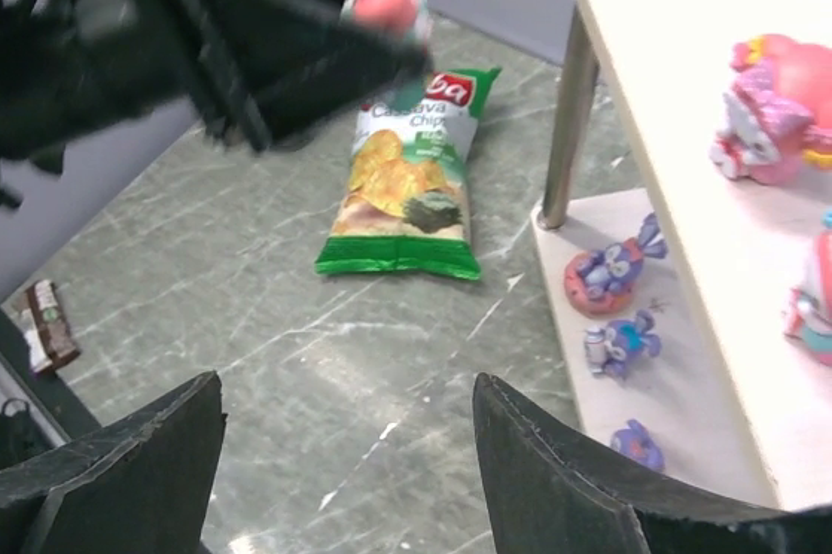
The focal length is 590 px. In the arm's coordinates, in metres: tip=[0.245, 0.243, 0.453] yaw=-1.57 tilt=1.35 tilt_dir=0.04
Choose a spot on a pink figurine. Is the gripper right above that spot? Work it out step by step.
Pink figurine: pixel (810, 303)
Spot straight below the gripper: (454, 552)
Error right in the image ≈ 0.151 m
Error up in the image ≈ 0.046 m
Image right, in the arm's axes = (cos(yaw), sin(yaw)) = (cos(-1.57), sin(-1.57)) = (0.001, -1.000)
Image up, in the arm's axes = (-sin(yaw), cos(yaw)) = (1.000, 0.001)
Move = error right × image right + error up × image up = 0.151 × (0.001, -1.000) + 0.046 × (1.000, 0.001) = (0.046, -0.151) m
Target = tip + move = (0.245, 0.243) + (0.046, -0.151) = (0.291, 0.092) m
Length of the move = √(0.046² + (-0.151)²) = 0.158 m
Lined up (within 0.02 m)? 0.158 ≥ 0.02, so no
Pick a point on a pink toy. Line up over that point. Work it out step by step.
Pink toy: pixel (777, 131)
Spot straight below the gripper: (454, 552)
Error right in the image ≈ 0.149 m
Error up in the image ≈ 0.106 m
Image right, in the arm's axes = (cos(yaw), sin(yaw)) = (cos(-1.57), sin(-1.57)) = (0.001, -1.000)
Image up, in the arm's axes = (-sin(yaw), cos(yaw)) = (1.000, 0.001)
Move = error right × image right + error up × image up = 0.149 × (0.001, -1.000) + 0.106 × (1.000, 0.001) = (0.106, -0.149) m
Target = tip + move = (0.245, 0.243) + (0.106, -0.149) = (0.351, 0.094) m
Length of the move = √(0.106² + (-0.149)²) = 0.183 m
Lined up already (within 0.02 m)? 0.183 ≥ 0.02, so no
